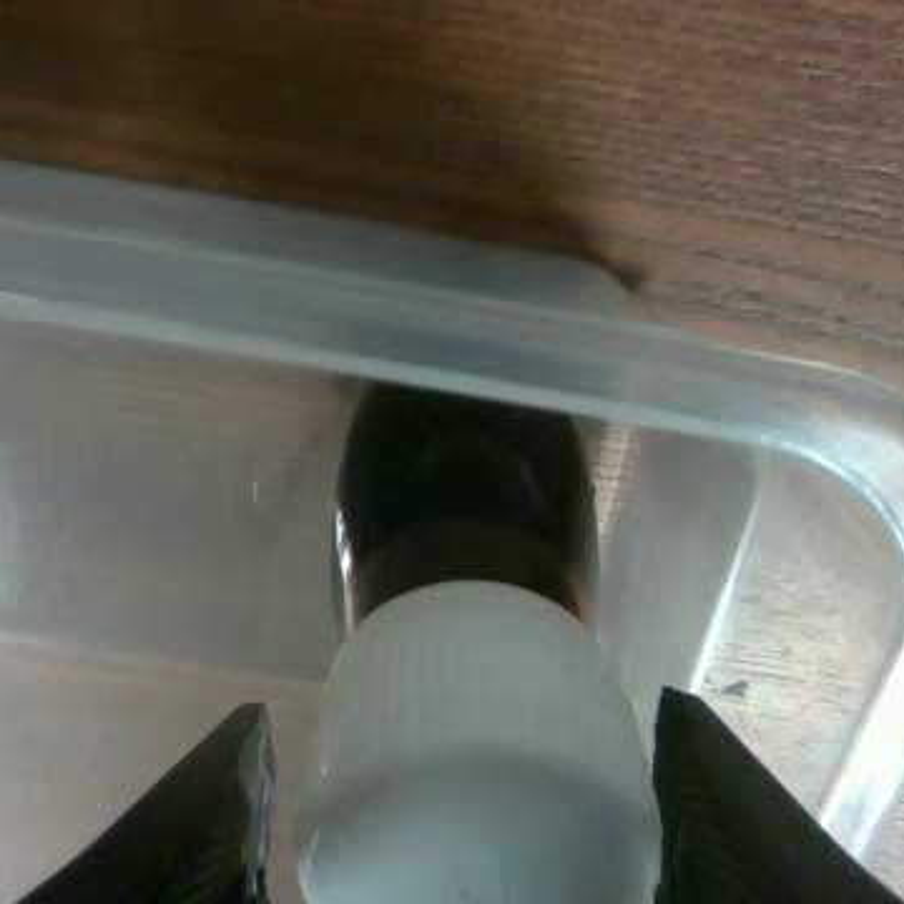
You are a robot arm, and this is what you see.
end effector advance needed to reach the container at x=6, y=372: 9.1 centimetres
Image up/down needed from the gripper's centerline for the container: Up
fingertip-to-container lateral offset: Left: 9.1 centimetres
